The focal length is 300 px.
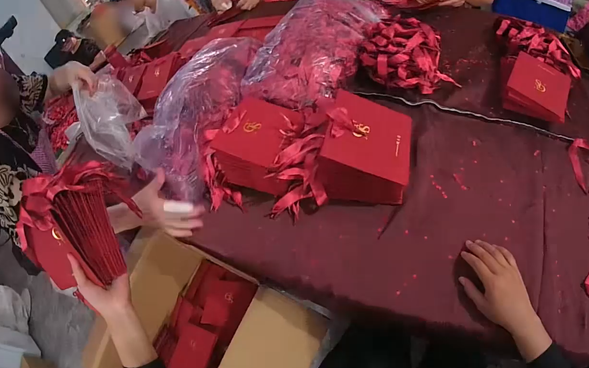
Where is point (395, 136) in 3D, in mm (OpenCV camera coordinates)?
(165, -80, 462)

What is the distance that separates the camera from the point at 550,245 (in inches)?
13.43

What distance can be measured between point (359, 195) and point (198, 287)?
64.8cm

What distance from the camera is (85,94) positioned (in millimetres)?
613

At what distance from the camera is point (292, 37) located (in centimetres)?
59.3

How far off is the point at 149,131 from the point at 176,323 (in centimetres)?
57.9

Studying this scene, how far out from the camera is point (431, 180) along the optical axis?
0.472 m

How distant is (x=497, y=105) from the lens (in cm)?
50.7

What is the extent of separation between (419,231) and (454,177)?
123 millimetres

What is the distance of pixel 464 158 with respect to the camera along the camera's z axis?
47.7 cm

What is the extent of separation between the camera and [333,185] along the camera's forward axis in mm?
476

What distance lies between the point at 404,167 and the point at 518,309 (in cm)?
28.1

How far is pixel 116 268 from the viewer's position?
364 millimetres

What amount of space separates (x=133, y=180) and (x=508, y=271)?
853 millimetres

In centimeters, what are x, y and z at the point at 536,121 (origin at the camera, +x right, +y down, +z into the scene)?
(47.9, -14.2, 43.7)

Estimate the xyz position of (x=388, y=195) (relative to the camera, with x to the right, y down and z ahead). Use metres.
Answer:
(0.150, 0.017, 0.454)

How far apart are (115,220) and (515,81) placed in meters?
0.899

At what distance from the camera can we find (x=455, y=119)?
1.690ft
